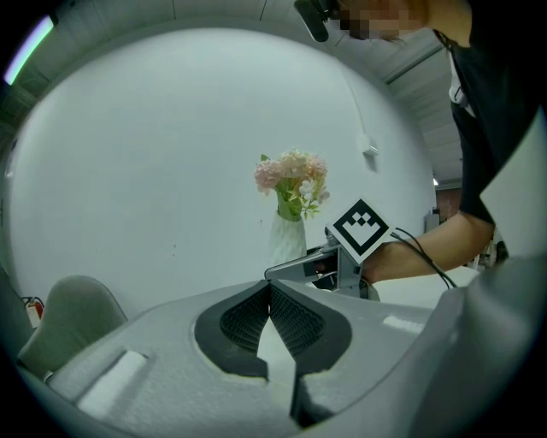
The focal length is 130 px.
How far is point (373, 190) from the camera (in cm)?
51.6
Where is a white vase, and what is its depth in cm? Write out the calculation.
Pixel: (287, 234)
Edge pixels: (269, 238), (305, 238)
Size in the image = 305 - 269 = 36 px
Actual size ≈ 6.0 cm
Distance from the camera = focal length * actual size / size in the image = 130 * 6.0 / 36 = 21.7 cm
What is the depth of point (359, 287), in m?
0.15
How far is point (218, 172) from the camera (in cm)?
33.6
